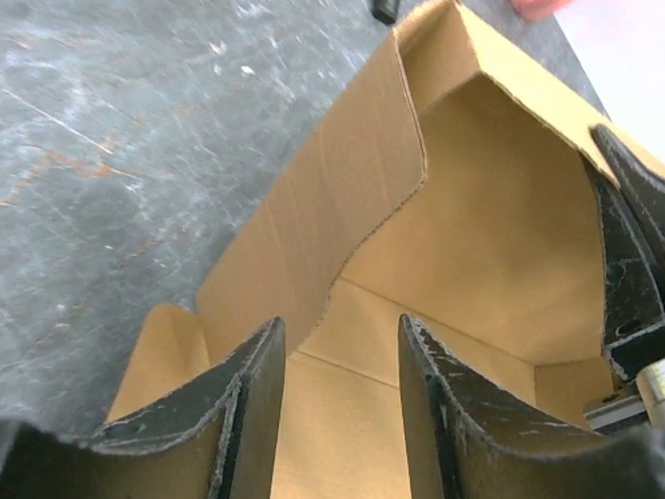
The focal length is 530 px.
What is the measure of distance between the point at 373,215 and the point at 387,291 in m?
0.196

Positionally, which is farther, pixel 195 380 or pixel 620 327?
pixel 620 327

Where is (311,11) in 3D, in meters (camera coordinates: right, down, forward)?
(-0.017, -0.194, 0.430)

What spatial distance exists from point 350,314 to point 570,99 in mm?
183

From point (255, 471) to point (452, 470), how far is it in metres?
0.044

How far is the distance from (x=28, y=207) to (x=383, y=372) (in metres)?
0.225

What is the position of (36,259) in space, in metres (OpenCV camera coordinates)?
(-0.145, 0.005, 0.259)

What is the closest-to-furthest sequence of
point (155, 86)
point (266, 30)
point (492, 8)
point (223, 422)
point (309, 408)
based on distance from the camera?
point (223, 422), point (309, 408), point (155, 86), point (266, 30), point (492, 8)

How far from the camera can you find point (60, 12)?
313 millimetres

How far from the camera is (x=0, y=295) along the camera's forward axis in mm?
245

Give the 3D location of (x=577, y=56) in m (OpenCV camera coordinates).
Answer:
(0.320, -0.252, 0.676)

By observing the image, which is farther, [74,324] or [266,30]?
[266,30]

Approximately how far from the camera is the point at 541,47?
628 mm

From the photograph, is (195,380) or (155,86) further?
(155,86)

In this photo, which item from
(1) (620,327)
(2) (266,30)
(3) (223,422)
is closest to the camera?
(3) (223,422)

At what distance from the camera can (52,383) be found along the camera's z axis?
0.243 meters

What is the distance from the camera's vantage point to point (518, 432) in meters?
0.074

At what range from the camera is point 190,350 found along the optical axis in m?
0.276

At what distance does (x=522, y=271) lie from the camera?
330 mm

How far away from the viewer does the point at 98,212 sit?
28.3 centimetres

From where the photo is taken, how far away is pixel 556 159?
0.861ft

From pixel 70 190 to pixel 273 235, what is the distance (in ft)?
0.414

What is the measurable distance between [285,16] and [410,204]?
21.1 cm
